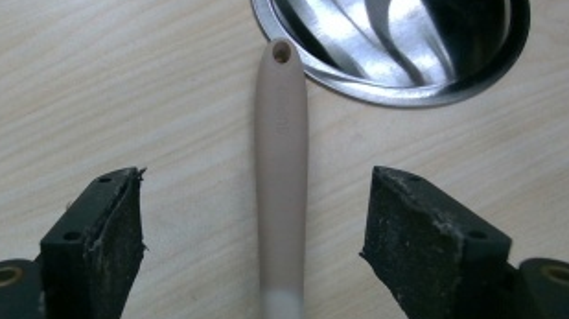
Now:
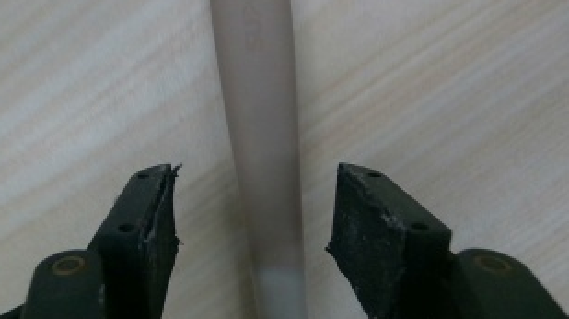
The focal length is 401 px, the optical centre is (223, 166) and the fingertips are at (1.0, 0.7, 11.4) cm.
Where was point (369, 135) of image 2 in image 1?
[360, 214]
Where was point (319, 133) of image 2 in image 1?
[321, 207]
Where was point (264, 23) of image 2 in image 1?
[290, 119]
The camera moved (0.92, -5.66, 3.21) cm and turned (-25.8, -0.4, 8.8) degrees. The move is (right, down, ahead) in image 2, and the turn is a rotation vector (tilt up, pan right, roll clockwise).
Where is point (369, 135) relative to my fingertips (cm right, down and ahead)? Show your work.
Same point in image 1: (360, 214)
Lens distortion: small
Without the rotation = (360, 214) rotated by (25.8, 0.4, -8.8) degrees = (363, 5)
Disparity in y = 5 - 135 = -130 px
Pixels from centre = 5 - 166 = -161 px
Depth = (focal length * move down - pixels from centre * move ahead) / disparity = (401 * (-5.66) - (-161) * 3.21) / (-130) = (-2269.66 - (-516.81)) / (-130) = -1752.85 / (-130) = 13.5 cm
Right of the camera = (x - centre x) * depth / focal length = (369 - 223) * 13.5 / 401 = 4.9 cm
Down from the camera = (y - centre y) * depth / focal length = (135 - 166) * 13.5 / 401 = -1.0 cm
From the fingertips = (right, down, depth) - fingertips = (4.9, -1.0, 13.5) - (1.0, 0.7, 11.4) = (3.9, -1.7, 2.1) cm
Between the fingers? no
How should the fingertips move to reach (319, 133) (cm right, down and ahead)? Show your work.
Same point in image 1: (321, 207)
Lens distortion: small
Without the rotation = (321, 207) rotated by (25.8, 0.4, -8.8) degrees = (321, 3)
Disparity in y = 3 - 133 = -130 px
Pixels from centre = 3 - 166 = -163 px
Depth = (focal length * move down - pixels from centre * move ahead) / disparity = (401 * (-5.66) - (-163) * 3.21) / (-130) = (-2269.66 - (-523.23)) / (-130) = -1746.43 / (-130) = 13.4 cm
Right of the camera = (x - centre x) * depth / focal length = (319 - 223) * 13.4 / 401 = 3.2 cm
Down from the camera = (y - centre y) * depth / focal length = (133 - 166) * 13.4 / 401 = -1.1 cm
From the fingertips = (right, down, depth) - fingertips = (3.2, -1.1, 13.4) - (1.0, 0.7, 11.4) = (2.2, -1.8, 2.0) cm
Between the fingers? no
